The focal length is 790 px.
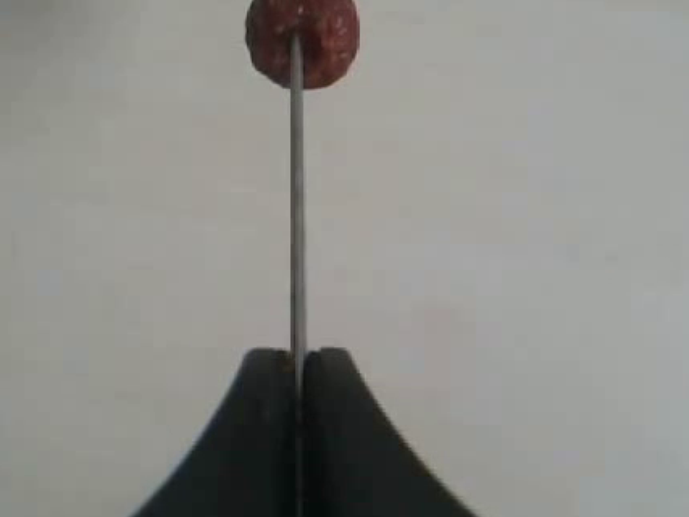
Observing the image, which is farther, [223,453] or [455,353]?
[455,353]

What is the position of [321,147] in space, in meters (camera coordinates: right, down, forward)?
(-0.007, -0.035, 0.247)

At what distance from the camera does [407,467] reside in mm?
87

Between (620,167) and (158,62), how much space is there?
0.489 feet

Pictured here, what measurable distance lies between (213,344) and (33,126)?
0.087 metres

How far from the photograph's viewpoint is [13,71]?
9.32 inches

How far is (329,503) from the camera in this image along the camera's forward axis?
80mm

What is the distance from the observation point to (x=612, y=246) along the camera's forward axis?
0.257 m

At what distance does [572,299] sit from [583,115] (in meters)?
0.058

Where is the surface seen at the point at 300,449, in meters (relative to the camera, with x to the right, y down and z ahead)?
(-0.006, 0.025, 0.107)

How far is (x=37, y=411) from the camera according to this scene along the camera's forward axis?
0.238m

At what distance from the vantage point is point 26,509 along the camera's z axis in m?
0.237

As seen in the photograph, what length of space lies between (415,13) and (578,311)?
0.106 metres

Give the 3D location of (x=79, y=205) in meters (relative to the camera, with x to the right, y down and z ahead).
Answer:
(-0.081, -0.016, 0.239)

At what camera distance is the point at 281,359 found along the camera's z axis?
0.112 m

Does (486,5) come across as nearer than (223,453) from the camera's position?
No

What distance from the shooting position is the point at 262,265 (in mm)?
245

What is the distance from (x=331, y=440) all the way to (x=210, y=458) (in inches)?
0.54

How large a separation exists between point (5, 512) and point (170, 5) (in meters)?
0.160

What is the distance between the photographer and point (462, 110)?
25.2 centimetres
